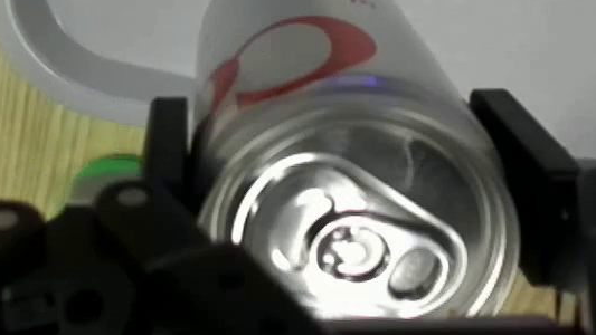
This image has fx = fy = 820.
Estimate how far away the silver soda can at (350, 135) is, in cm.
14.0
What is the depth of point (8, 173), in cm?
36.6
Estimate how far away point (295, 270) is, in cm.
13.9
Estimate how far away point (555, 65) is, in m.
0.33
